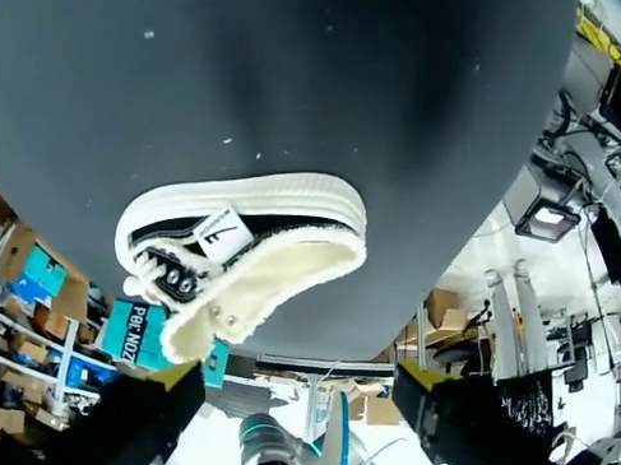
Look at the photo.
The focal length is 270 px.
<question>Camera-to-shoe at <218, 252> range?
(A) 0.079 m
(B) 0.180 m
(C) 0.119 m</question>
<answer>B</answer>
<question>is the shoe at <218, 252> thinner than 0.2 m across
(A) No
(B) Yes</question>
<answer>B</answer>
